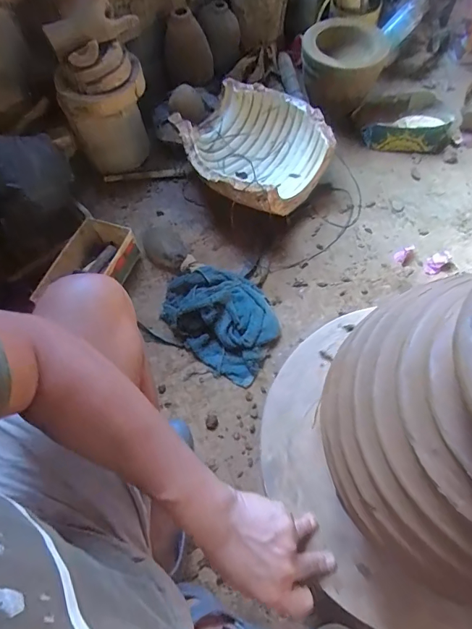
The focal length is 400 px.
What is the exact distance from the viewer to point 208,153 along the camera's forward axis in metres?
1.003

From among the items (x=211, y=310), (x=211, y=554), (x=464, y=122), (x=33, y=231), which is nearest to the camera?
(x=211, y=554)

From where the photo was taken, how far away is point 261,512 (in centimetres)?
41.3

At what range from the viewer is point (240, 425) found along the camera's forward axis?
2.629ft

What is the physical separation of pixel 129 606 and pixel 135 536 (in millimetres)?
157

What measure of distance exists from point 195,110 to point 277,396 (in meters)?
0.902

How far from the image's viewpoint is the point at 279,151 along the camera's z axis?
1.037 metres

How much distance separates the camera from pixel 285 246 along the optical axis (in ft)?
3.202

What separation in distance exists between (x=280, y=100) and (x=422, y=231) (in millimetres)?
471

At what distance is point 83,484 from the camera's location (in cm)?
46.5

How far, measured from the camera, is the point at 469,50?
1197mm

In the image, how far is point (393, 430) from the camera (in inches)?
11.85

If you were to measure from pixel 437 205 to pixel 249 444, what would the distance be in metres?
0.744

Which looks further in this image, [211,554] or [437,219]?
[437,219]

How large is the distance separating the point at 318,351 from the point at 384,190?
0.645 metres

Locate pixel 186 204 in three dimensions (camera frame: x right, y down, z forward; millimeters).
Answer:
(-129, -288, 1050)

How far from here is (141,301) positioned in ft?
3.038

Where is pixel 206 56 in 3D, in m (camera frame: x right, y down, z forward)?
(-0.094, -0.826, 1.286)

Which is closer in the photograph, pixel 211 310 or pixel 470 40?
pixel 211 310

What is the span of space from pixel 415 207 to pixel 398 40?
56.7 cm

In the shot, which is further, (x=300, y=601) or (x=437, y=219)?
(x=437, y=219)

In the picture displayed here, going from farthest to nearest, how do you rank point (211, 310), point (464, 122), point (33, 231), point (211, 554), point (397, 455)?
point (464, 122) > point (33, 231) > point (211, 310) > point (211, 554) > point (397, 455)

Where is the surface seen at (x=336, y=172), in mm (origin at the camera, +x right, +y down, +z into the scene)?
(264, -371, 1052)
